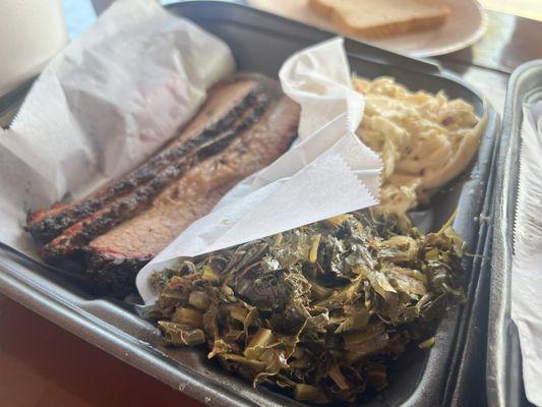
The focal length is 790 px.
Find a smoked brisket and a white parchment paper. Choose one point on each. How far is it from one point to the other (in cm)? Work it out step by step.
Smoked brisket: pixel (168, 187), depth ≈ 36.1 cm
White parchment paper: pixel (297, 171), depth ≈ 33.1 cm
Offset in the image plane ≈ 5.8 cm
Depth offset = 36.1 − 33.1 = 3.0 cm
Total distance = √(offset in the image plane² + depth offset²) = √(5.8² + 3.0²) = 6.5 cm
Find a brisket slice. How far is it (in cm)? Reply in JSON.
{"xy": [173, 153], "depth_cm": 37.3}
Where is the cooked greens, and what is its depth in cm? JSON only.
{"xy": [314, 302], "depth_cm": 28.4}
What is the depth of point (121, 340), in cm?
27.8
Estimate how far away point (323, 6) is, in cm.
49.3
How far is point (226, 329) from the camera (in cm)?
28.5
